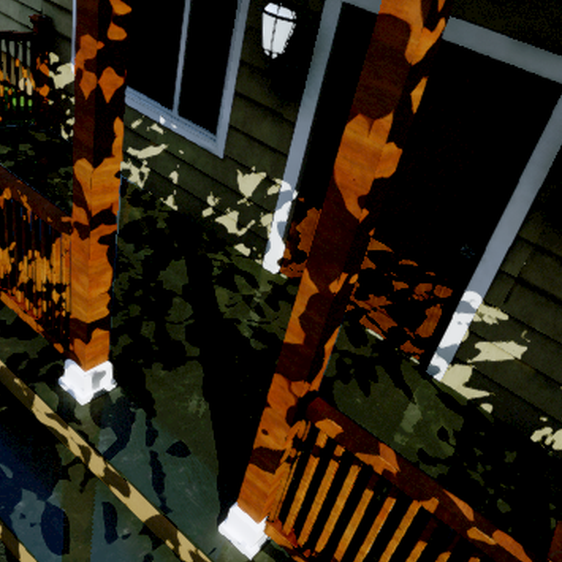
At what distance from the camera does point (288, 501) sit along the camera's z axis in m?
2.60

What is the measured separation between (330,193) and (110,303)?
5.20 ft

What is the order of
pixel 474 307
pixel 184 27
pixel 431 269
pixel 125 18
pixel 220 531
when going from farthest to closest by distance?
pixel 184 27 > pixel 431 269 > pixel 474 307 > pixel 220 531 > pixel 125 18

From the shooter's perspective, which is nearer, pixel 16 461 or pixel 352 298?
pixel 16 461

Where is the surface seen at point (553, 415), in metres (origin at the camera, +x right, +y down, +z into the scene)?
(1.79, 0.88, 3.11)

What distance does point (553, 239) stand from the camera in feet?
9.10

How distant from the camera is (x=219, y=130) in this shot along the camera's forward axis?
13.8ft

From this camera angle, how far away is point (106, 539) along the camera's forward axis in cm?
253

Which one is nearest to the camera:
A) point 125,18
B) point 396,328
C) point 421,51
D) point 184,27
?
point 421,51

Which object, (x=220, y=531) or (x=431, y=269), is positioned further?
(x=431, y=269)

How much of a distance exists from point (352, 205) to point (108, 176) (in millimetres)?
1252

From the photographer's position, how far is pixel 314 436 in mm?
2968

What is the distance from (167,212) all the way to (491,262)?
2934mm

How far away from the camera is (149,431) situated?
9.21ft

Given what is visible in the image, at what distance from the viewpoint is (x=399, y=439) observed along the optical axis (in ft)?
10.0

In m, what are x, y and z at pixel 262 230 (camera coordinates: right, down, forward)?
(-0.13, -0.42, 4.24)

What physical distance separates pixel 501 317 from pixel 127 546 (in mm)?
2433

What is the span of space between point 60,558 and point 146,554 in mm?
351

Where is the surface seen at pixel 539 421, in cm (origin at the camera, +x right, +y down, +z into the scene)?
(174, 94, 320)

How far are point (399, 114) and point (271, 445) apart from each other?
1359 mm

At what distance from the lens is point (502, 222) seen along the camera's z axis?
2922 mm

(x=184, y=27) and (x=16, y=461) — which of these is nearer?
(x=16, y=461)

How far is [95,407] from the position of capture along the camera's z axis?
2.87m
